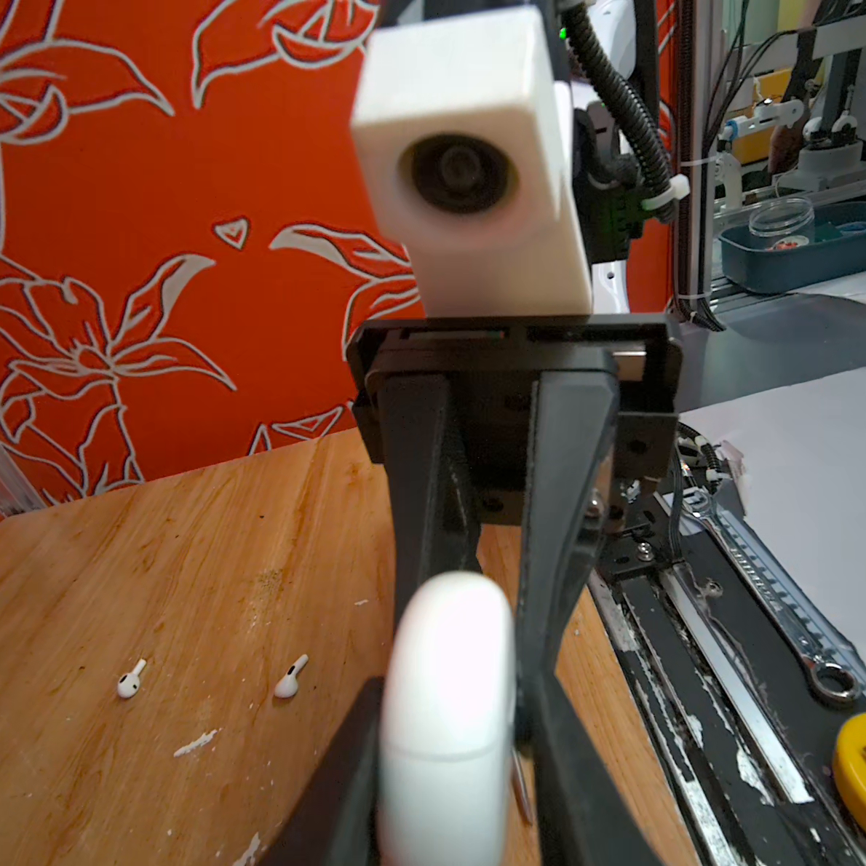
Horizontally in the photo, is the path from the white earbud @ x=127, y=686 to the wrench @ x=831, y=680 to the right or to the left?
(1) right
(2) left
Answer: 1
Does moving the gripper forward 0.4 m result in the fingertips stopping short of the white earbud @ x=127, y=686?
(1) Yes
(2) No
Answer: 2
